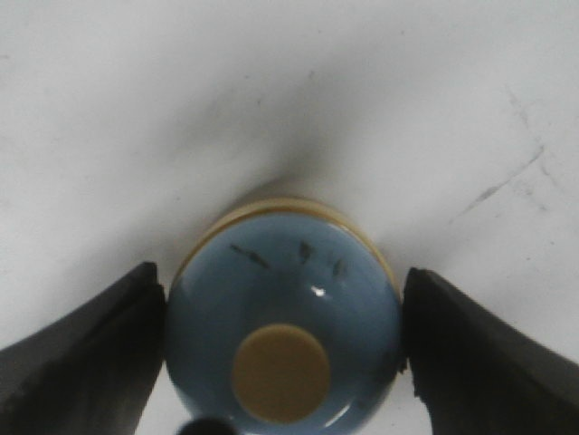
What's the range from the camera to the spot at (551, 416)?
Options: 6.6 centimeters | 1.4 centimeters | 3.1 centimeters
6.6 centimeters
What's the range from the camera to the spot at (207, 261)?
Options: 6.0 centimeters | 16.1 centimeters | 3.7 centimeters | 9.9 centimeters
9.9 centimeters
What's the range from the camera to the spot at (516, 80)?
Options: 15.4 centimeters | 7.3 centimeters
15.4 centimeters
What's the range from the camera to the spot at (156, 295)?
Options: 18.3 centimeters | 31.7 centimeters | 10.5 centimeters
10.5 centimeters
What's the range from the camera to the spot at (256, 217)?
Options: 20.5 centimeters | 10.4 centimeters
10.4 centimeters
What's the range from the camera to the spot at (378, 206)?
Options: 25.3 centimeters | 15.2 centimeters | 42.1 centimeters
15.2 centimeters
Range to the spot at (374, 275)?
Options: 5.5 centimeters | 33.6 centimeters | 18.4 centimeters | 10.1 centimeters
10.1 centimeters
